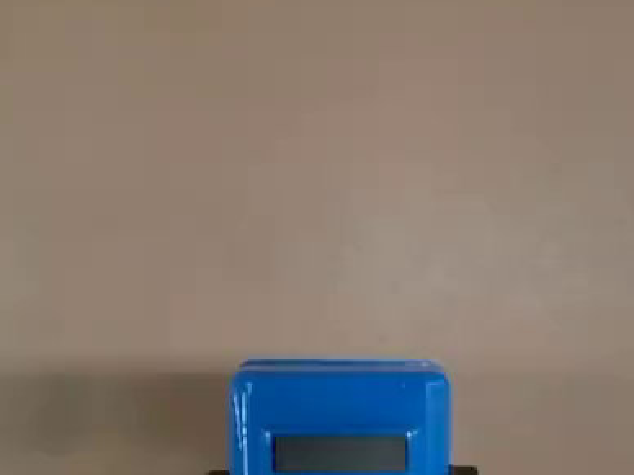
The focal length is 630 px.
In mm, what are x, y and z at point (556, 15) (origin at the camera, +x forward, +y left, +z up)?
(274, -106, 98)

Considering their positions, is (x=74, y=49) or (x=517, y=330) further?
(x=74, y=49)

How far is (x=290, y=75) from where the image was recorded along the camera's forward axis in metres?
0.274

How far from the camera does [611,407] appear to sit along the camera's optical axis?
0.817ft

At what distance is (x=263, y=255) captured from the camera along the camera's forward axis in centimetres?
26.4

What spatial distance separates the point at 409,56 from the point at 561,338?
13.7cm

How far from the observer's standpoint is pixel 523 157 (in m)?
0.266

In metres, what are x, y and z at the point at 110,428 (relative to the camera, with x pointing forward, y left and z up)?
(0.256, 0.081, -0.076)

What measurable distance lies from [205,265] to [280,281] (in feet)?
0.103

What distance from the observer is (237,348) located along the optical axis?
0.258 m

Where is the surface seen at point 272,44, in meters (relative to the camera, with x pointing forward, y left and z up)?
(0.276, 0.018, 0.082)

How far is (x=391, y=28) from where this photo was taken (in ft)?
0.905

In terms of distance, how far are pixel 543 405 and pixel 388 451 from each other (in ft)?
0.452

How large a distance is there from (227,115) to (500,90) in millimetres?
117

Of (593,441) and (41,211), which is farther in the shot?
(41,211)

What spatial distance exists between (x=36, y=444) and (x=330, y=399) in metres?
0.168

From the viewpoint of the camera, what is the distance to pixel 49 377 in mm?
260

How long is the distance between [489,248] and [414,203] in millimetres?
37

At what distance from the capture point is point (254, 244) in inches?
10.41

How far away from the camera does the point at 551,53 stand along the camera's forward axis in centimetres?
27.2
